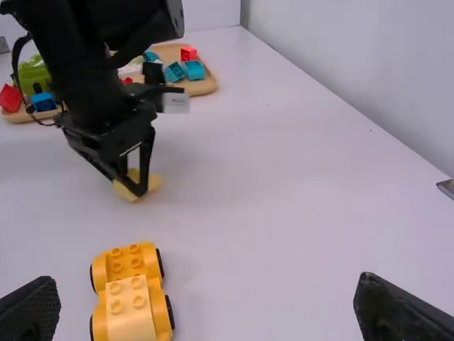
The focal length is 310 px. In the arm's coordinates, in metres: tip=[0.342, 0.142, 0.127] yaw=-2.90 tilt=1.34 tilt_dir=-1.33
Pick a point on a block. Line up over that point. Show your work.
Block: at (119, 263)
Going straight down, the gripper lands: below the image
Offset right in the image ≈ -0.076 m
Offset up in the image ≈ 0.108 m
Image right, in the arm's axes = (cos(yaw), sin(yaw)) = (cos(-2.90), sin(-2.90)) = (-0.971, -0.239)
Image up, in the arm's axes = (-sin(yaw), cos(yaw)) = (0.239, -0.971)
Move = offset right × image right + offset up × image up = -0.076 × (-0.971, -0.239) + 0.108 × (0.239, -0.971) = (0.100, -0.087) m
New position = tip + move = (0.342, 0.142) + (0.100, -0.087) = (0.442, 0.055) m
Length of the move = √(0.100² + (-0.087)²) = 0.133 m
Lined up to begin with (within 0.02 m)? 0.133 ≥ 0.02, so no
